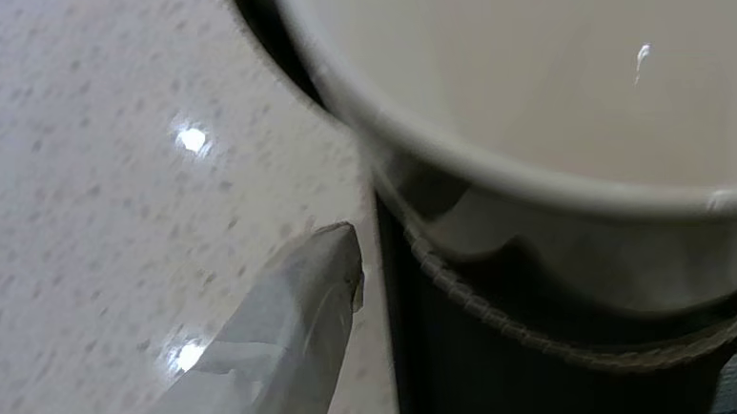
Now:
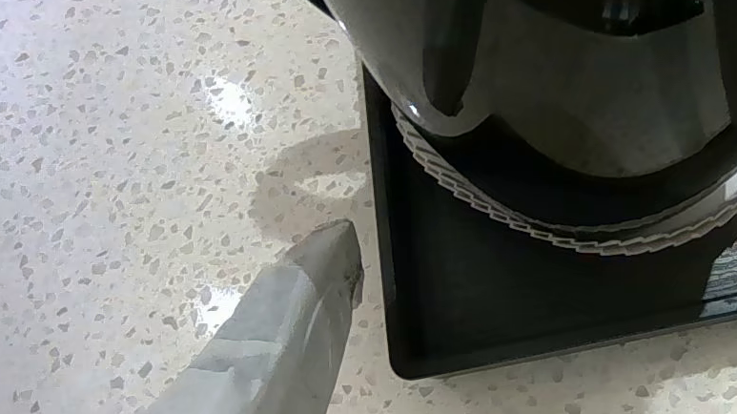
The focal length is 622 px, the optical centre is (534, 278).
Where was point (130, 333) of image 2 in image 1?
out of view
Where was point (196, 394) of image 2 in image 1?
on the gripper
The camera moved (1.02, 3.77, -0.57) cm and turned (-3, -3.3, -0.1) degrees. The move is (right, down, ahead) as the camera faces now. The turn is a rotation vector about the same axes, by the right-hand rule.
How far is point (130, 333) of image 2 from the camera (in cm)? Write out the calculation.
Match in image 1: out of view, so can't triangulate
Depth ~ 16.9 cm
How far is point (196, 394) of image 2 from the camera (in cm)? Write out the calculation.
Match in image 1: it moves with the camera, so can't triangulate
Depth ~ 8.9 cm
